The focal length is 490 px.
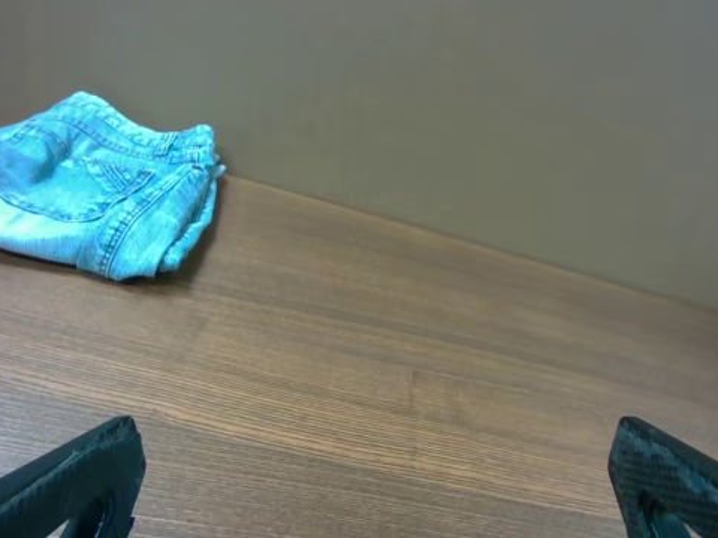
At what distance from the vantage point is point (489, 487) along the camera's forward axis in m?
0.307

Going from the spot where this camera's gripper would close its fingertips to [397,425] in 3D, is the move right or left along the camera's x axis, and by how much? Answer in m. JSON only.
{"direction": "right", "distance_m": 0.023}

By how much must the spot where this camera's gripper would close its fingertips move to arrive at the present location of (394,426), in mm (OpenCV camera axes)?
(21, 74, 235)

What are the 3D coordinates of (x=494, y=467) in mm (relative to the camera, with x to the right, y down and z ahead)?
(92, 134, 324)

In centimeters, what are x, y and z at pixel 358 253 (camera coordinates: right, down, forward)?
(0.0, -1.7, 52.2)

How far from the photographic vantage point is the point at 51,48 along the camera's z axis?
21.25 inches

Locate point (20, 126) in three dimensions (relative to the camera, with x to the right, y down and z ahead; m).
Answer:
(-0.307, -0.130, 0.451)

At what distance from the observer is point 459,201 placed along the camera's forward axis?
0.601 metres

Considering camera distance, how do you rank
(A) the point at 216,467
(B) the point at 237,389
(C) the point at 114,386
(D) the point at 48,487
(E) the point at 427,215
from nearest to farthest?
(D) the point at 48,487 → (A) the point at 216,467 → (C) the point at 114,386 → (B) the point at 237,389 → (E) the point at 427,215

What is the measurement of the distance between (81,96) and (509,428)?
0.538 metres

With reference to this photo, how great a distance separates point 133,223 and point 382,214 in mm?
314

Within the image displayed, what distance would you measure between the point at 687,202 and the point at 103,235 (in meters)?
0.637

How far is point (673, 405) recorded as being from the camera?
44.3 cm

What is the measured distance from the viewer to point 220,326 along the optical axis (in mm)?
369

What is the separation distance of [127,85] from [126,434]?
0.563 m

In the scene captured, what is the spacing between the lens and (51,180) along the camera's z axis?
1.420 feet

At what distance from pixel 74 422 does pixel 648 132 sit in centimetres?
60.7

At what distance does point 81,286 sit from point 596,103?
0.533 m

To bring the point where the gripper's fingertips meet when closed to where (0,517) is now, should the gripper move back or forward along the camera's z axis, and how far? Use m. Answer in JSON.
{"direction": "back", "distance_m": 0.032}

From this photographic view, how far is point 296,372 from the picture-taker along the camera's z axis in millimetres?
349

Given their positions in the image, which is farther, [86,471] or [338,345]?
[338,345]

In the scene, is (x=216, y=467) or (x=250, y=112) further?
(x=250, y=112)

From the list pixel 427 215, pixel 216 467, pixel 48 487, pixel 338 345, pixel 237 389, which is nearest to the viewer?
pixel 48 487

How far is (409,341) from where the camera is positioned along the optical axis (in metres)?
0.417

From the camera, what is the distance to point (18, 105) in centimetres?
57.7

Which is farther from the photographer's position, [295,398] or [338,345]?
[338,345]

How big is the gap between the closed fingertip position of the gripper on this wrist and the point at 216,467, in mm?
208
